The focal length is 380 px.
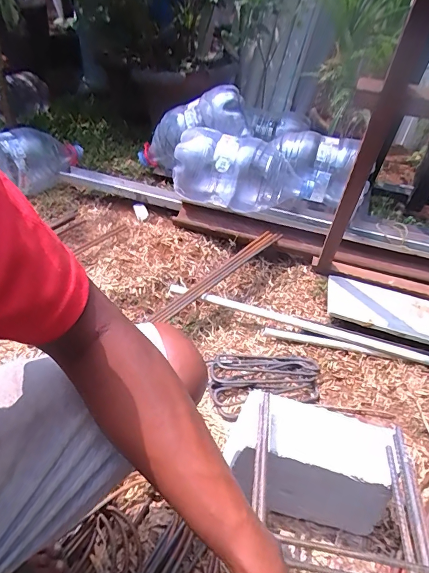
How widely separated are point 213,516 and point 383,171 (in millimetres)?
2200

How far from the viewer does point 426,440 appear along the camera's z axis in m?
0.854

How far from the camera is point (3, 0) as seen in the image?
1.734 m

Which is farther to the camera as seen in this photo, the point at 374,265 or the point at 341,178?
the point at 341,178

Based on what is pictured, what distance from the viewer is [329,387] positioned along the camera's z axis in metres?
0.962

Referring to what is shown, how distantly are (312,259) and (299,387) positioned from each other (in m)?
0.542

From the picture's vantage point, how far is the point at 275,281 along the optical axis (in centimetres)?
132.6

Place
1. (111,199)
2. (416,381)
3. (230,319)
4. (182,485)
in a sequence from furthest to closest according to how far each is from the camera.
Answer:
1. (111,199)
2. (230,319)
3. (416,381)
4. (182,485)

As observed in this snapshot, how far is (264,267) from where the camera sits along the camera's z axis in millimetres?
1393

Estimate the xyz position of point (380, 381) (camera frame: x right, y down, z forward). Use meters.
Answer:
(0.420, 0.240, 0.974)

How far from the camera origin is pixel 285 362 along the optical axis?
39.16 inches

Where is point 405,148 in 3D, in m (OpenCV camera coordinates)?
(1.151, -0.831, 2.310)

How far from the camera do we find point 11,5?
1.753 metres

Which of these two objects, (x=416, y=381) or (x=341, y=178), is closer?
(x=416, y=381)

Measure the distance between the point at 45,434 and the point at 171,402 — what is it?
136 millimetres

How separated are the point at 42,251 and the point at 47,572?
1.743 feet

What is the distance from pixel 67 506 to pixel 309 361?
2.422ft

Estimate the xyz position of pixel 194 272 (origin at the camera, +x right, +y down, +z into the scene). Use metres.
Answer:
(-0.068, -0.049, 1.320)

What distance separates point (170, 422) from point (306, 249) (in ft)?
3.629

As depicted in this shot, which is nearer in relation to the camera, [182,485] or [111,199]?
[182,485]

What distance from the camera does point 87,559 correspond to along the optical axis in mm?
612

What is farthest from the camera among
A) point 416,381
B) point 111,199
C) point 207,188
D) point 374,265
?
point 111,199

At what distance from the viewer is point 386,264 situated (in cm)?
131.2
